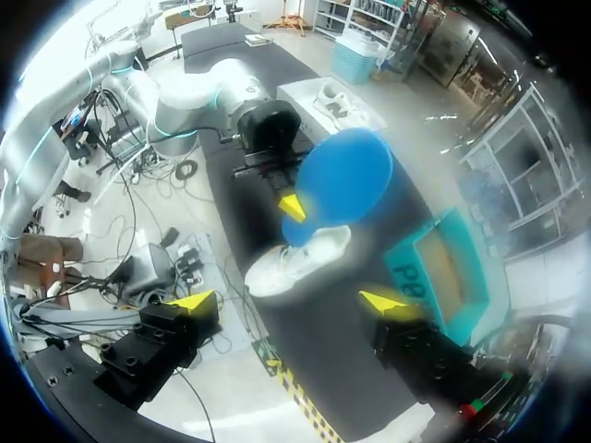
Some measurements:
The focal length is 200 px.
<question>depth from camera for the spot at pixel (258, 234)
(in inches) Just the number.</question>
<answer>21.4</answer>
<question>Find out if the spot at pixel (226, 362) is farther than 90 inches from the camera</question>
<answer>no</answer>
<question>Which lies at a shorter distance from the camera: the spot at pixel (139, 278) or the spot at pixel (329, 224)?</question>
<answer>spot at pixel (329, 224)</answer>
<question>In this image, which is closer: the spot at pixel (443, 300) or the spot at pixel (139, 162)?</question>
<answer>spot at pixel (443, 300)</answer>
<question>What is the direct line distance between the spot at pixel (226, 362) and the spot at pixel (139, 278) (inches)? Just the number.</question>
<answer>30.2</answer>
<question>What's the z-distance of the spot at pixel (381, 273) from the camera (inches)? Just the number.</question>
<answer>21.0</answer>
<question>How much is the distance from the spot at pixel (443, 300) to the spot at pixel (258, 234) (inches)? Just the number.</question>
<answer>27.6</answer>
